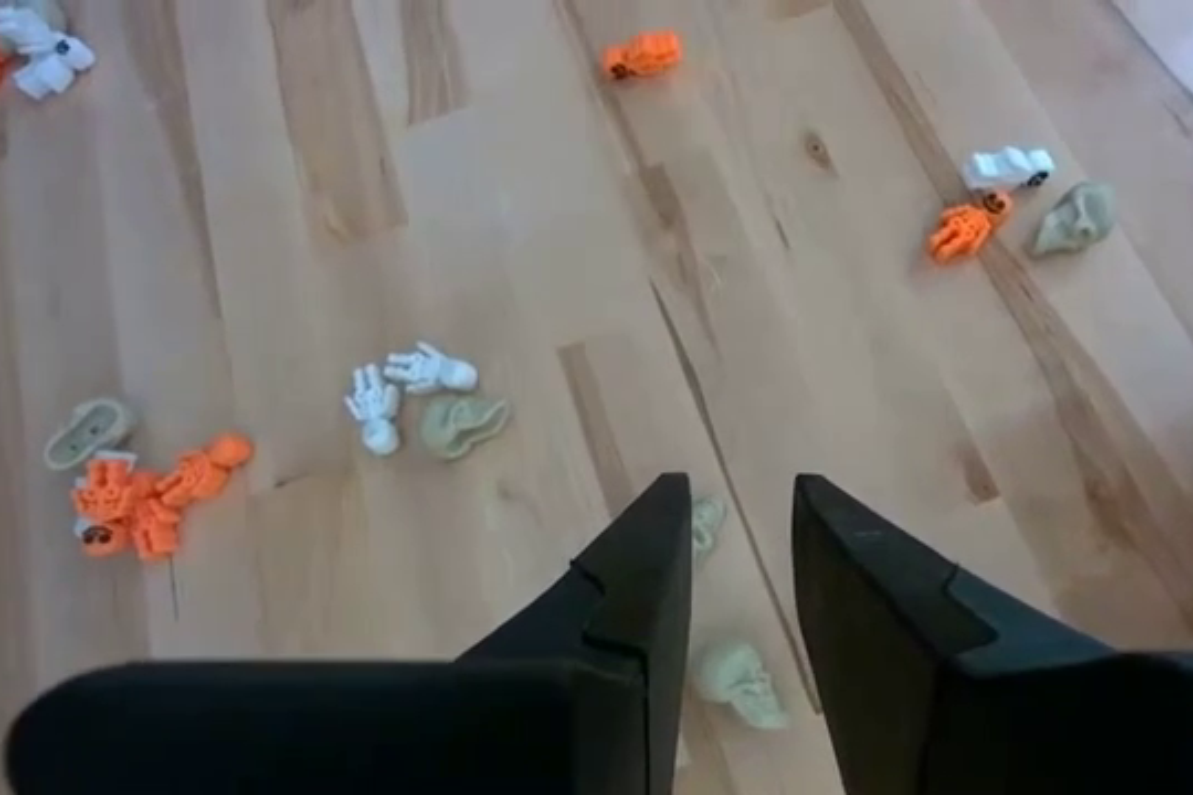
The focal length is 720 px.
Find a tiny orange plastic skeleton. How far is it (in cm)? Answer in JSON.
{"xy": [968, 221], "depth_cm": 26.6}
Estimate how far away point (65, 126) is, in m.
0.341
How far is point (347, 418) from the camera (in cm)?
28.1
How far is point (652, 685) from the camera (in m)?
0.061
